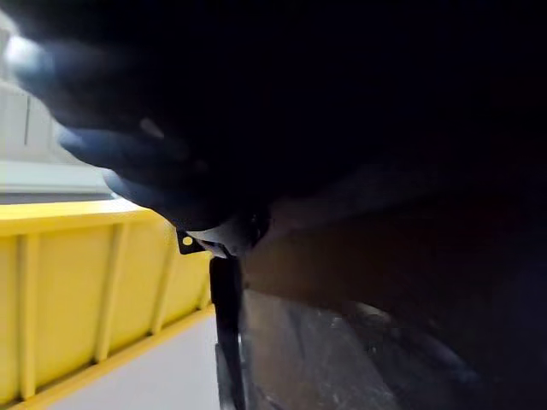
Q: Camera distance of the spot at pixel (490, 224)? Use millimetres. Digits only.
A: 81
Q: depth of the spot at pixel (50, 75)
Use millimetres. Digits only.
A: 41
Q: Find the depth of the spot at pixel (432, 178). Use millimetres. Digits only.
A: 85
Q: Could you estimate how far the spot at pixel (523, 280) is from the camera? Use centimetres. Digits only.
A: 7.6
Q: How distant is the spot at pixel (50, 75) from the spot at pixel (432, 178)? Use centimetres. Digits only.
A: 9.9
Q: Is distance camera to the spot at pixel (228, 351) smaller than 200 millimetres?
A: yes
